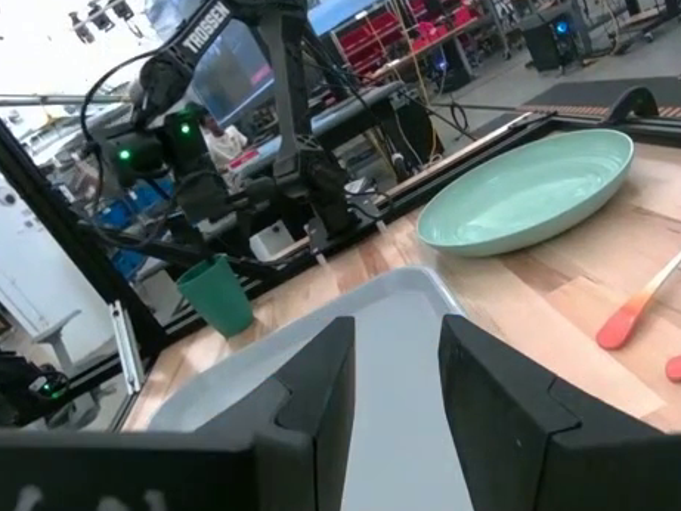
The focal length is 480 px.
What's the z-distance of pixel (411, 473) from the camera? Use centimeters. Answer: 31.7
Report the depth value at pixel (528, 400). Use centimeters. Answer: 6.4
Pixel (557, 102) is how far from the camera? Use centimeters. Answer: 444.6
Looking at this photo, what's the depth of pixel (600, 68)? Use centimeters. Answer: 467.5
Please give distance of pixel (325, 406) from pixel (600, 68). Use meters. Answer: 5.620
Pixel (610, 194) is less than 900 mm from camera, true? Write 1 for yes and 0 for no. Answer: 1
